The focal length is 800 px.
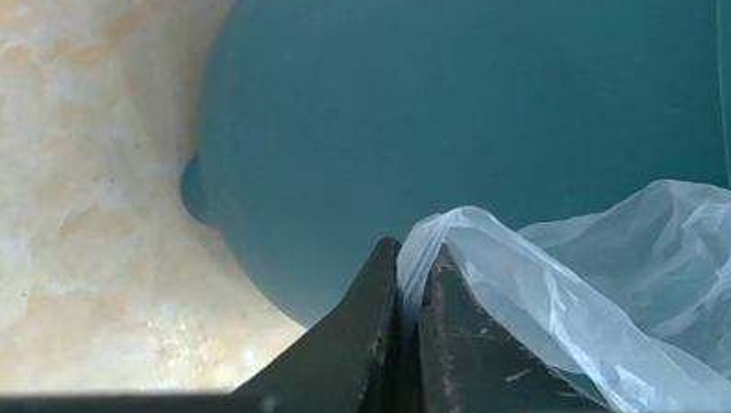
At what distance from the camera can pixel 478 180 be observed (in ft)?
0.656

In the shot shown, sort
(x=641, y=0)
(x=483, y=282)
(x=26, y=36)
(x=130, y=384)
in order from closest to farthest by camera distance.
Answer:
(x=483, y=282) → (x=641, y=0) → (x=26, y=36) → (x=130, y=384)

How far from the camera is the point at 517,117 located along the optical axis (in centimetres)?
18.8

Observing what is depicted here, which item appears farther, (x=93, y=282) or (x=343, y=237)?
(x=93, y=282)

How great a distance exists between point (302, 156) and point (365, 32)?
0.052m

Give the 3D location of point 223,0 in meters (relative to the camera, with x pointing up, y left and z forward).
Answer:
(0.097, 0.066, 0.375)

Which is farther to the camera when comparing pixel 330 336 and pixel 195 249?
pixel 195 249

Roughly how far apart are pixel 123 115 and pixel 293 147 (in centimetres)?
10.6

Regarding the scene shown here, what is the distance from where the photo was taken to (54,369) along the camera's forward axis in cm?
33.0

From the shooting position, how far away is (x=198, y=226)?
1.212 ft

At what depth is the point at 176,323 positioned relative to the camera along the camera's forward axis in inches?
14.29

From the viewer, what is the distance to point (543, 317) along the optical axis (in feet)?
0.387

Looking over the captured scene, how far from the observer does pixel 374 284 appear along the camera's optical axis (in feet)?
0.384

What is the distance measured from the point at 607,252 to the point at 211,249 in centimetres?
25.7

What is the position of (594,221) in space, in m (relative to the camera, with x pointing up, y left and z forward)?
(-0.003, -0.043, 0.146)

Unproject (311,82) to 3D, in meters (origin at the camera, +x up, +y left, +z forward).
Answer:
(0.041, 0.017, 0.266)

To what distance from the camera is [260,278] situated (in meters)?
0.343

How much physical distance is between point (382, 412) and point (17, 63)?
0.289 meters

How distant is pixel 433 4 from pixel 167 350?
0.215 m

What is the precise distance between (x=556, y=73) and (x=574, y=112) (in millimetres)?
10

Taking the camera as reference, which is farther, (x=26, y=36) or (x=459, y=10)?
(x=26, y=36)

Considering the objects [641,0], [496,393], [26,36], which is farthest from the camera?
[26,36]

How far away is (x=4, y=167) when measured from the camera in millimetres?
316
